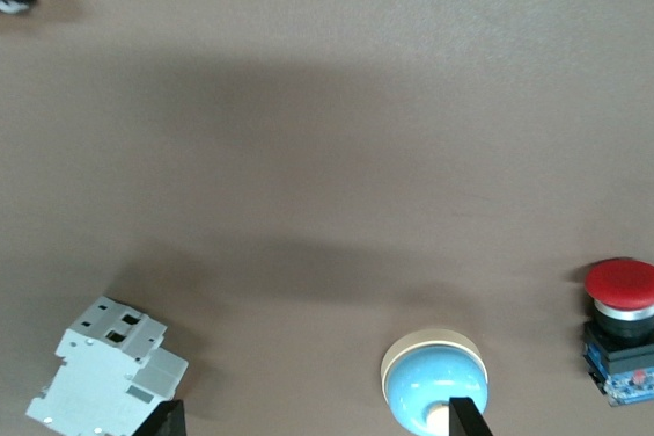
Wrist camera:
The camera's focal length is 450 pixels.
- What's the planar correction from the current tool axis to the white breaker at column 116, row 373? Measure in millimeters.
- left by 115 mm; down by 21 mm
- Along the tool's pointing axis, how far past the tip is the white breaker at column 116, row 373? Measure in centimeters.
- 7.9 cm
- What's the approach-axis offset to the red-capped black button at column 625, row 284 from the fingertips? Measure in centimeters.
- 6.4 cm
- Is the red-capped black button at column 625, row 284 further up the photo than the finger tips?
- yes
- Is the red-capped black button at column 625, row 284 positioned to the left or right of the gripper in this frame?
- right
